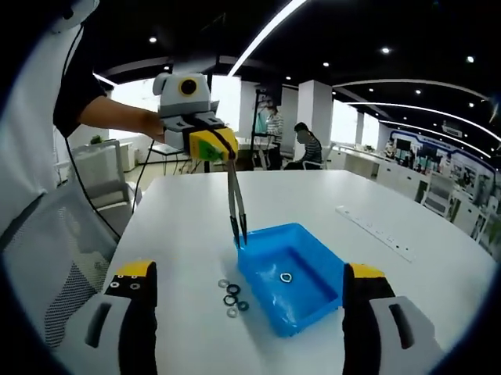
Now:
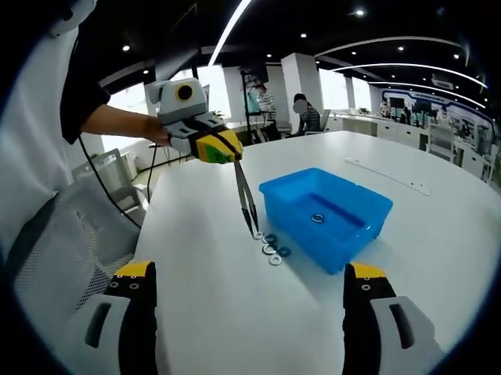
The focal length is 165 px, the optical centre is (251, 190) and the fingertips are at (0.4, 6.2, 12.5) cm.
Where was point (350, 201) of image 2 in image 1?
[324, 266]
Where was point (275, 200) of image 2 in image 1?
[249, 252]
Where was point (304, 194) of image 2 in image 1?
[282, 247]
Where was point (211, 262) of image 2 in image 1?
[174, 297]
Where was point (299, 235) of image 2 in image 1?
[261, 293]
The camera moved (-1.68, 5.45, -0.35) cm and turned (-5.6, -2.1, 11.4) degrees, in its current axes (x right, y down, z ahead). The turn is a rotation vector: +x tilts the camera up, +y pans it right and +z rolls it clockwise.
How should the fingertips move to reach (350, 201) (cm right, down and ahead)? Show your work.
In image 1: (324, 266)
Lens distortion: too large to triangulate
Depth ≈ 22.7 cm
Right of the camera ≈ 15.5 cm
Down from the camera ≈ 1.8 cm
From the fingertips = (right, down, depth) - fingertips = (15.5, 1.8, 22.7) - (0.4, 6.2, 12.5) = (15.1, -4.4, 10.2) cm
Would the fingertips close on that exact spot? no
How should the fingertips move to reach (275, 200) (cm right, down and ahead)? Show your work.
In image 1: (249, 252)
Lens distortion: too large to triangulate
Depth ≈ 21.9 cm
Right of the camera = (x - centre x) * depth / focal length = (275 - 251) * 21.9 / 165 = 3.2 cm
Down from the camera = (y - centre y) * depth / focal length = (200 - 190) * 21.9 / 165 = 1.3 cm
From the fingertips = (right, down, depth) - fingertips = (3.2, 1.3, 21.9) - (0.4, 6.2, 12.5) = (2.8, -4.9, 9.4) cm
Would the fingertips close on that exact spot? no
